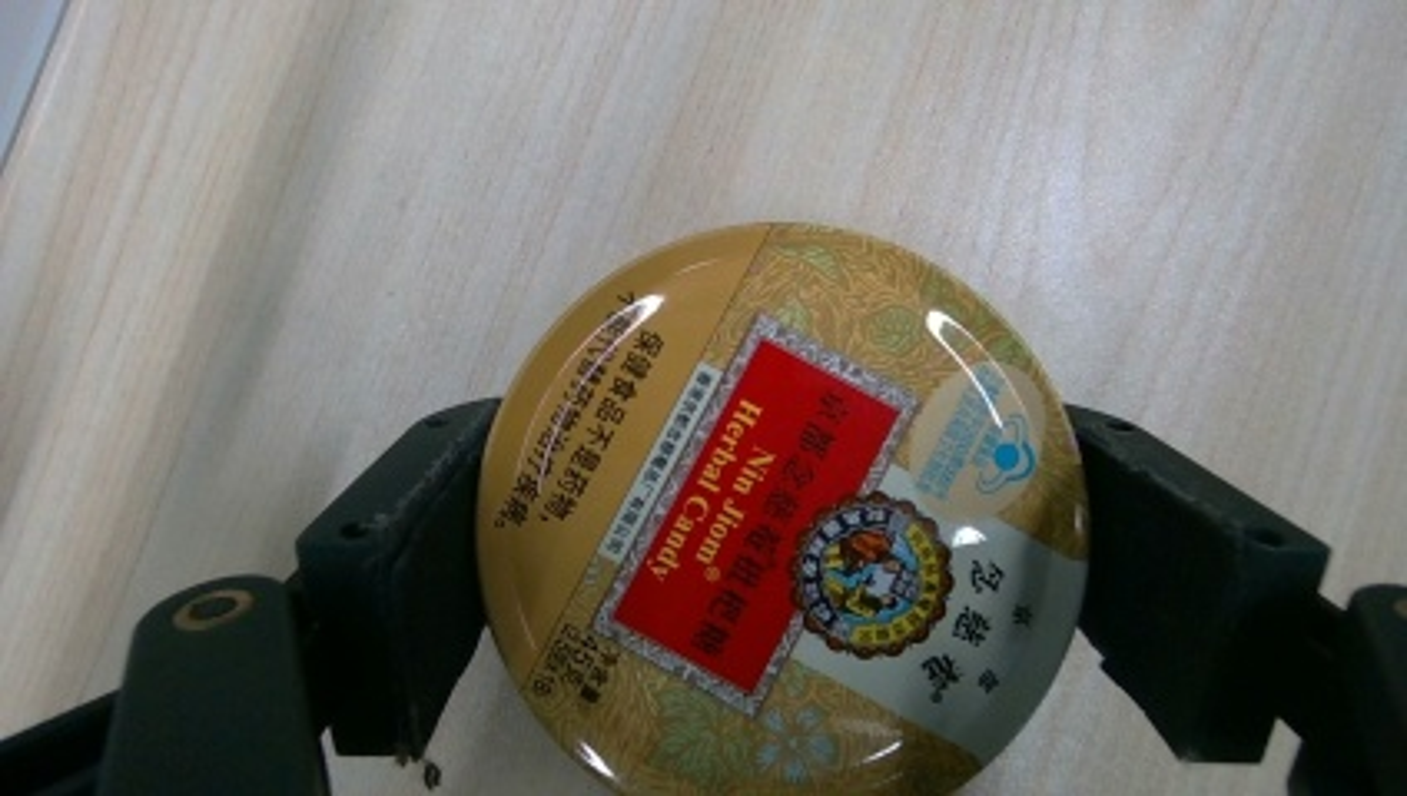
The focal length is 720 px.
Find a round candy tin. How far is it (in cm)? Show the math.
Pixel: (784, 542)
Edge pixels: (479, 509), (1083, 509)
Apparent size = 1083 - 479 = 604 px
Actual size: about 6.6 cm
Distance from the camera = focal length * actual size / apparent size = 720 * 6.6 / 604 = 7.9 cm
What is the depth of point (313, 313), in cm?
10.7
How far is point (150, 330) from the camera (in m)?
0.11
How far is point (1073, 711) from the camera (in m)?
0.10
